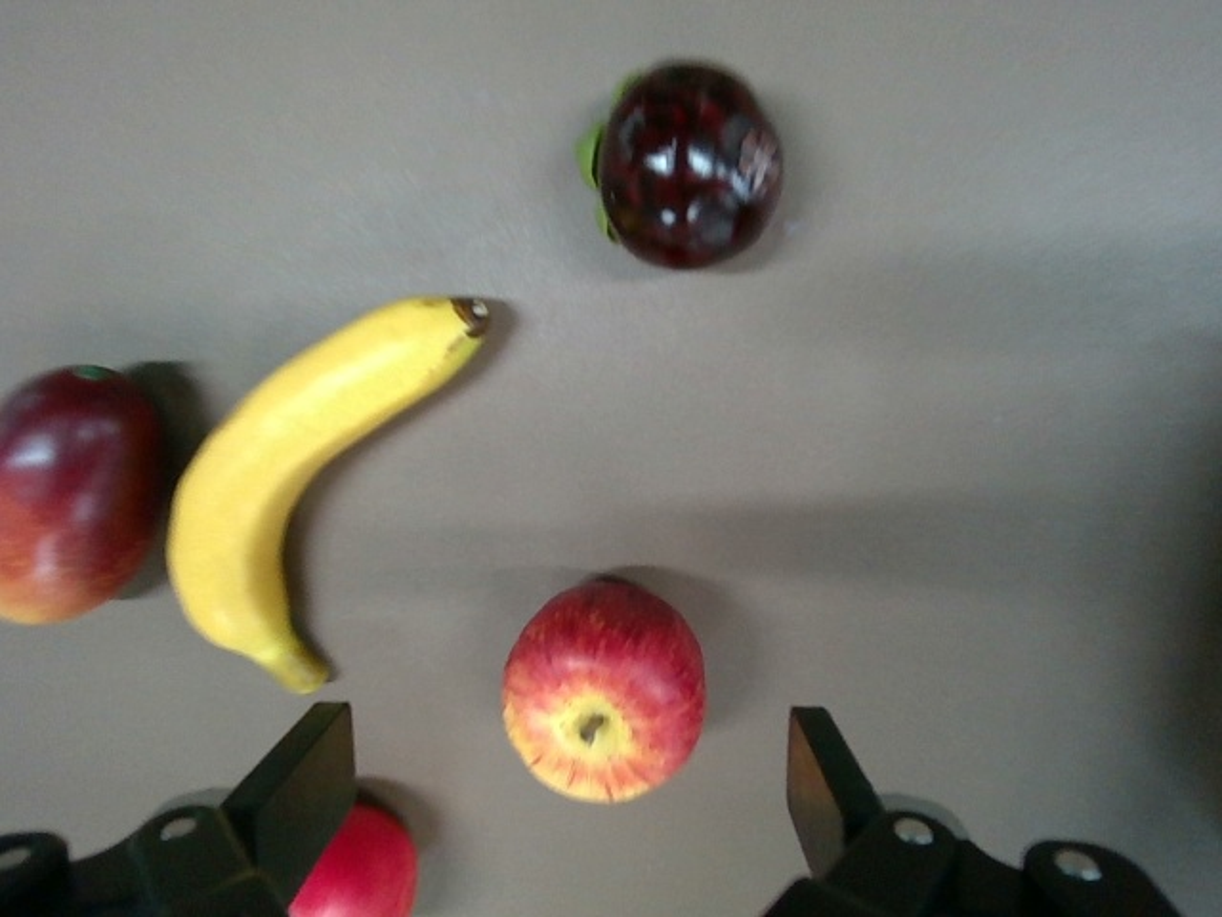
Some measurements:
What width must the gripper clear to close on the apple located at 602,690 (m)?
Probably around 0.070 metres.
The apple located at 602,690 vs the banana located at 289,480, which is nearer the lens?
The apple sits closer.
